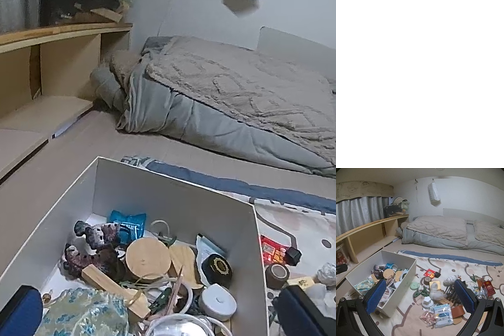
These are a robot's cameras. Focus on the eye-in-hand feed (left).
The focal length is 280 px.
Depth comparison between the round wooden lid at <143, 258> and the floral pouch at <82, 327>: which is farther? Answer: the round wooden lid
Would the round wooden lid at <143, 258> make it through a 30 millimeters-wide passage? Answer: no
